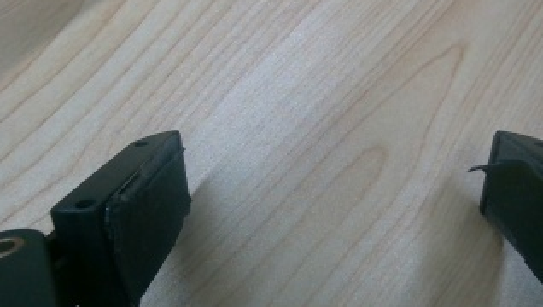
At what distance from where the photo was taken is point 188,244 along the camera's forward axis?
9.9 cm

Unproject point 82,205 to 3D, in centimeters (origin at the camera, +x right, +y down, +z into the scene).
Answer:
(-3.1, 0.9, 6.5)

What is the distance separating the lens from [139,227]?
0.072 meters

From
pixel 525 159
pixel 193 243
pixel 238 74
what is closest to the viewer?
pixel 525 159

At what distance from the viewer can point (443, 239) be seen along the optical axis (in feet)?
0.304

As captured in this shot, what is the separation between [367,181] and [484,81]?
5.2cm

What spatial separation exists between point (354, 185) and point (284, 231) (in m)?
0.023

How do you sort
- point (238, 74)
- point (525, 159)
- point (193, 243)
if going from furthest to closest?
1. point (238, 74)
2. point (193, 243)
3. point (525, 159)

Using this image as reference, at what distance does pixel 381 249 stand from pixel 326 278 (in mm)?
16

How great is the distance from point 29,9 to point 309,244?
13.0 cm

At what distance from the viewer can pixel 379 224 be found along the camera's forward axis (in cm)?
9.6

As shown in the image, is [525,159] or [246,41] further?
[246,41]

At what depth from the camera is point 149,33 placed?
13.2cm

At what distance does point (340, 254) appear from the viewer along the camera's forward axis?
0.307ft

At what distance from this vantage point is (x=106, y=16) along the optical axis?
0.447ft

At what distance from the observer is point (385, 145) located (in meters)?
0.106

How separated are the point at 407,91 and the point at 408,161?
24mm

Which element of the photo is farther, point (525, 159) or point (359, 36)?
point (359, 36)

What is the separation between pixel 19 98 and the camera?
0.124m

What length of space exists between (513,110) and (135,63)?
12.1 cm

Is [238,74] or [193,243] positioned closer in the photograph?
[193,243]

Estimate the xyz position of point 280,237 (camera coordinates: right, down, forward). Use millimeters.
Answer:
(3, 22, 97)

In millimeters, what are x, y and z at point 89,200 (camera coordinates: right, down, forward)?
(-30, 8, 65)
